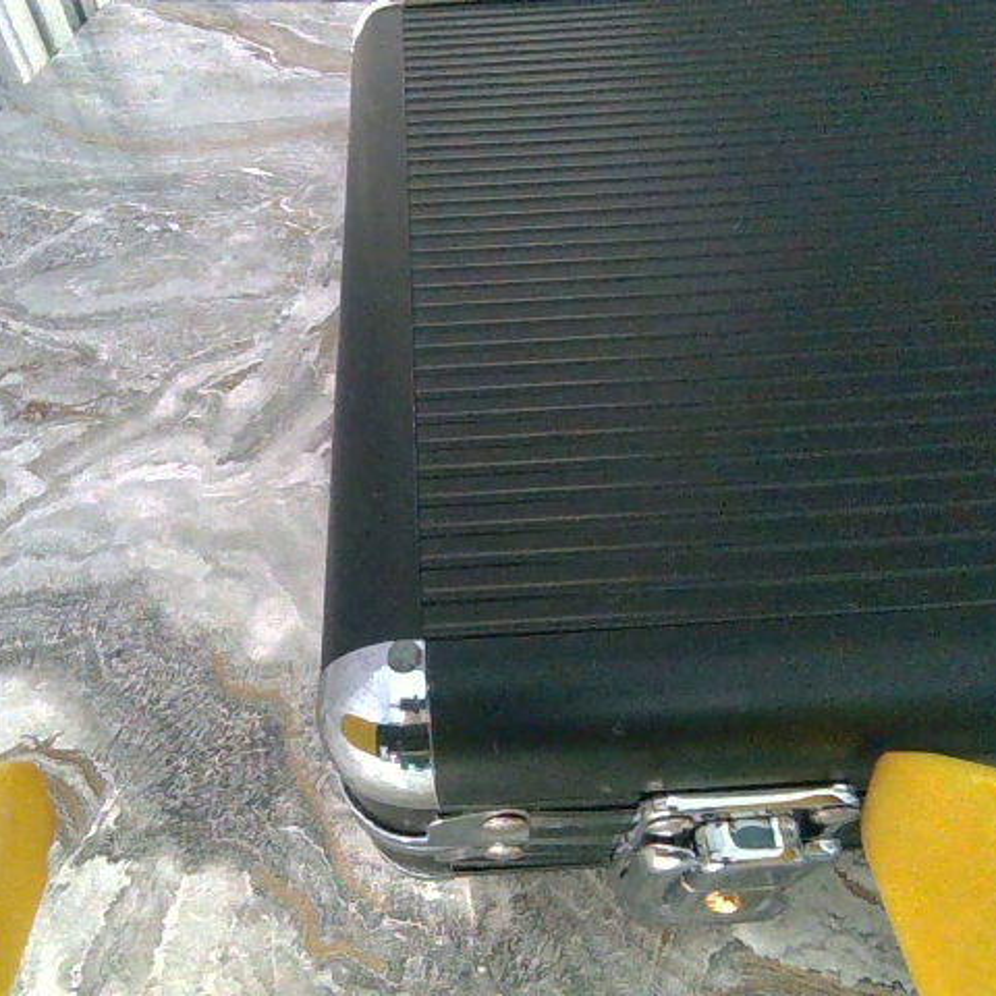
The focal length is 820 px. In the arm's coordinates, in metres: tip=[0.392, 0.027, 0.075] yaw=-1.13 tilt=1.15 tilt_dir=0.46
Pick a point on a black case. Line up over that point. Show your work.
Black case: pixel (721, 374)
Where the gripper would land: (452, 819)
Offset right in the picture ≈ 0.041 m
Offset up in the picture ≈ 0.060 m
Picture right, in the arm's axes = (cos(yaw), sin(yaw)) = (cos(-1.13), sin(-1.13)) = (0.427, -0.904)
Picture up, in the arm's axes = (-sin(yaw), cos(yaw)) = (0.904, 0.427)
Move = offset right * picture right + offset up * picture up = 0.041 * (0.427, -0.904) + 0.060 * (0.904, 0.427) = (0.072, -0.011) m
New position = tip + move = (0.392, 0.027) + (0.072, -0.011) = (0.464, 0.016) m
Length of the move = sqrt(0.072^2 + (-0.011)^2) = 0.073 m
Lined up before the move (within 0.02 m)? 0.073 >= 0.02, so no
